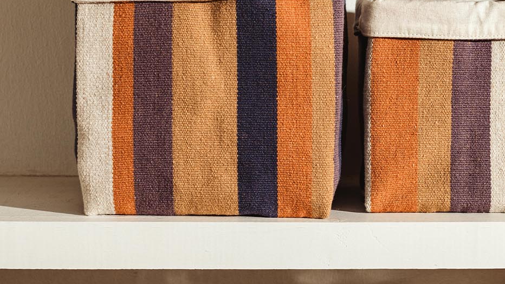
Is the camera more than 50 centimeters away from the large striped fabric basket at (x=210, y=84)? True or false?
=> true
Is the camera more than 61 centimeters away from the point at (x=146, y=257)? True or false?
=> true
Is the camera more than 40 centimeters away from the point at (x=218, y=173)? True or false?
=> true
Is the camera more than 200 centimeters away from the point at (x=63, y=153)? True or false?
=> false
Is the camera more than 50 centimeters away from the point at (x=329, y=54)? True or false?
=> true
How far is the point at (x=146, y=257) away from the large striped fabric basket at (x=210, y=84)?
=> The distance is about 0.132 meters.
